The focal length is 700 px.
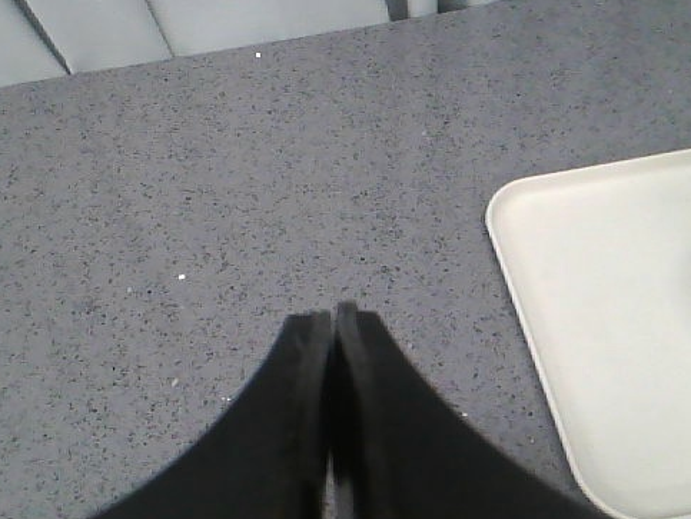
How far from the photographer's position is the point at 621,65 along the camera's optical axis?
21.22 inches

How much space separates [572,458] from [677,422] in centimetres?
6.4

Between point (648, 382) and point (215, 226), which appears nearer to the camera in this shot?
point (648, 382)

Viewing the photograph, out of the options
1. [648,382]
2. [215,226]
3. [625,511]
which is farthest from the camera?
[215,226]

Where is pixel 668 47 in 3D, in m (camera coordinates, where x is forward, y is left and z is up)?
(0.545, -0.252, 0.165)

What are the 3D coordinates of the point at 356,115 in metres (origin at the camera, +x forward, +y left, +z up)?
(0.538, -0.009, 0.112)

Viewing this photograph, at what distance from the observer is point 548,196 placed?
0.475 m

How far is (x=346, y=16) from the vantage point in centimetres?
58.7

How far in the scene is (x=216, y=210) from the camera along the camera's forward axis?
0.500 metres

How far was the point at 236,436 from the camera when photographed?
0.080 metres

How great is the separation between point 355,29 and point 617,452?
15.33 inches

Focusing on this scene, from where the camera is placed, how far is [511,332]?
1.406 feet

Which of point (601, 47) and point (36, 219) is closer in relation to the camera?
point (36, 219)

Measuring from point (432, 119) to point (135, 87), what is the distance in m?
0.251

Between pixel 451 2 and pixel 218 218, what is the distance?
30.0 centimetres

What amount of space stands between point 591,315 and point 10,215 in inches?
16.04

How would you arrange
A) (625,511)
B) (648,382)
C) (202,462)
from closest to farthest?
(202,462) < (625,511) < (648,382)

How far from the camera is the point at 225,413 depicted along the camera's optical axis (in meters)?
0.086

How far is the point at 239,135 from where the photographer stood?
538mm

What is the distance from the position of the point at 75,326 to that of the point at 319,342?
0.391 meters

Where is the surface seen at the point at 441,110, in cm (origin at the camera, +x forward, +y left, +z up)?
(53.2, -7.4, 11.4)

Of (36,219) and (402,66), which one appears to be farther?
(402,66)

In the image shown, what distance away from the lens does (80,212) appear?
0.510m
